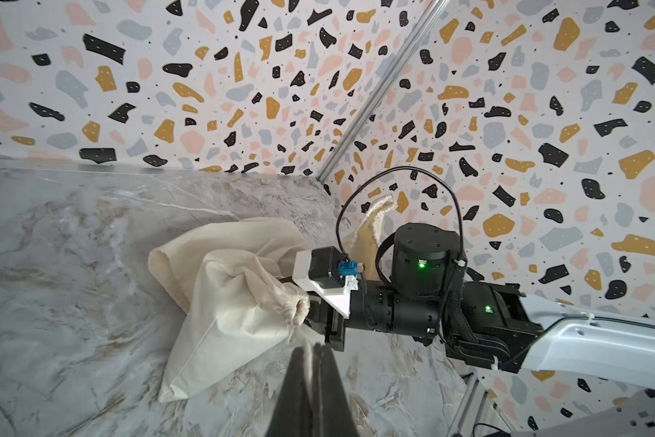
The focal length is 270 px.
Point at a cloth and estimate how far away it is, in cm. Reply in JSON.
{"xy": [219, 268], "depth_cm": 33.2}
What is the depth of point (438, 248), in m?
0.265
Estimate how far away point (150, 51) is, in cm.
43.8
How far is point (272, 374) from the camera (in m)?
0.427
